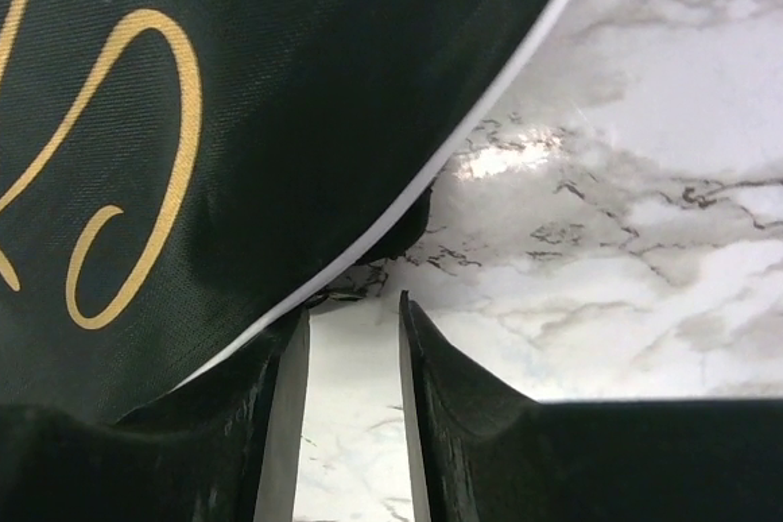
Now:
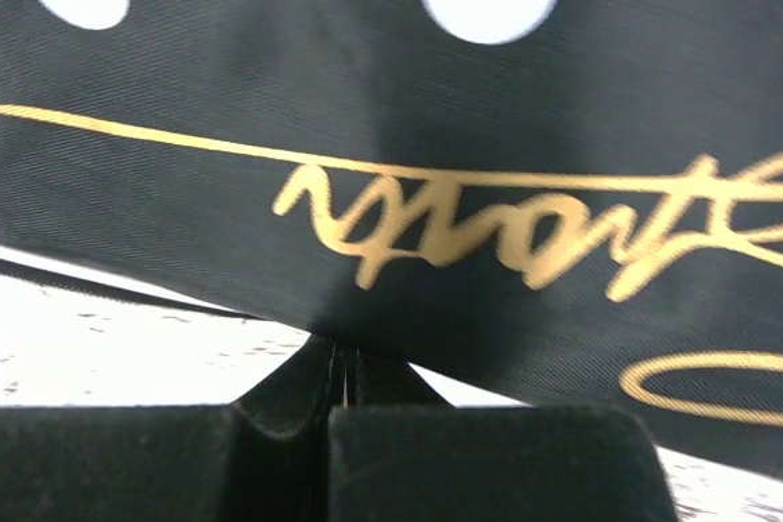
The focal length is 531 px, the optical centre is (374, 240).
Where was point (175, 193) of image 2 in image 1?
out of view
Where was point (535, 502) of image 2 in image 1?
on the gripper
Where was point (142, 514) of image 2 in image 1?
on the gripper
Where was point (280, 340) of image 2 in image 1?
out of view
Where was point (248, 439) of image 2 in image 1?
on the gripper
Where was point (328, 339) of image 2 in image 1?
on the gripper
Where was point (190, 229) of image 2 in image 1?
out of view
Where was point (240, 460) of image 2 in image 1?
on the gripper
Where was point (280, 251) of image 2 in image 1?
out of view
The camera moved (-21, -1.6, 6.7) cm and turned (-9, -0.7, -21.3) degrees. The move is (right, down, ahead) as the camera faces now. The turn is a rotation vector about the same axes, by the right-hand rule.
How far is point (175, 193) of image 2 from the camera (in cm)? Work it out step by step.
In image 1: out of view, so can't triangulate
Estimated depth ≈ 11.7 cm
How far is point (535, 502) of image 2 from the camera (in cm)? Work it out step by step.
In image 1: it moves with the camera, so can't triangulate
Estimated depth ≈ 3.0 cm
